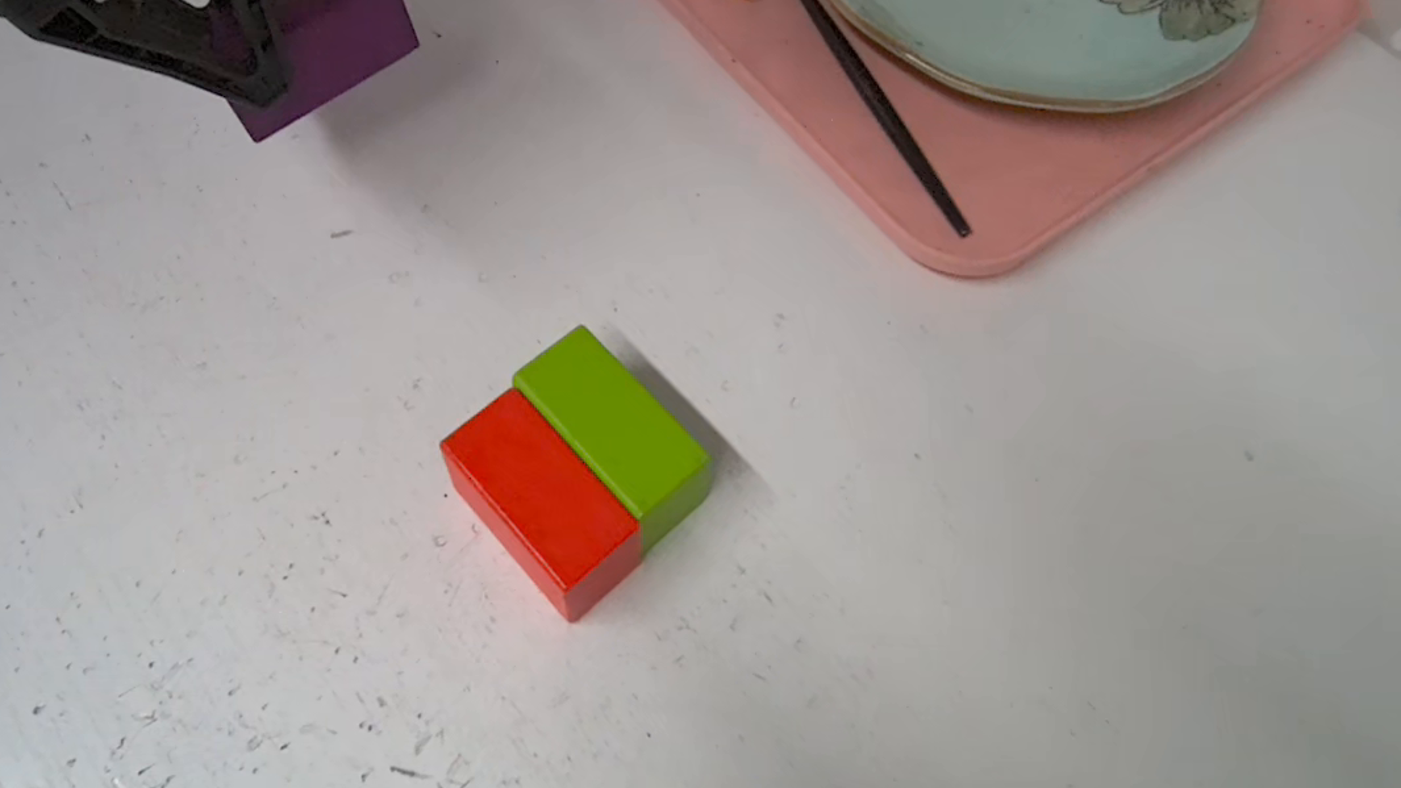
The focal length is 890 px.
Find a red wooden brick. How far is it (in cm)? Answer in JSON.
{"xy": [540, 499], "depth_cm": 25.7}
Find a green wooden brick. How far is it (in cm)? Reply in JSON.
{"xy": [618, 428], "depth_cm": 26.7}
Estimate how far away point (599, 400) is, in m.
0.27
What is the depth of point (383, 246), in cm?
32.8
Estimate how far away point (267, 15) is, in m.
0.25
